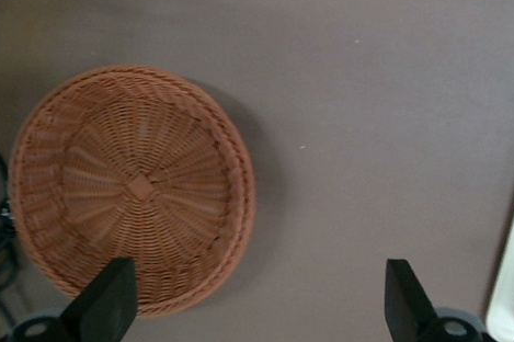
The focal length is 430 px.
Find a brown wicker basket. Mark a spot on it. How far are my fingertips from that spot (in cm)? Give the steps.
Where the fingertips would meet: at (264, 265), depth ≈ 16.3 cm
Brown wicker basket: at (130, 167), depth ≈ 52.2 cm
Forward = object depth - fingertip depth = 52.2 - 16.3 = 35.9 cm
Right of the fingertips ≈ -19.0 cm
Down from the fingertips ≈ -0.6 cm
Straight-line distance = √(forward² + right² + down²) = √(35.9² + (-19.0)² + (-0.6)²) = 40.6 cm
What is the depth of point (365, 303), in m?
0.525
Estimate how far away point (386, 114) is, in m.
0.504
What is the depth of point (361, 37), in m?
0.500
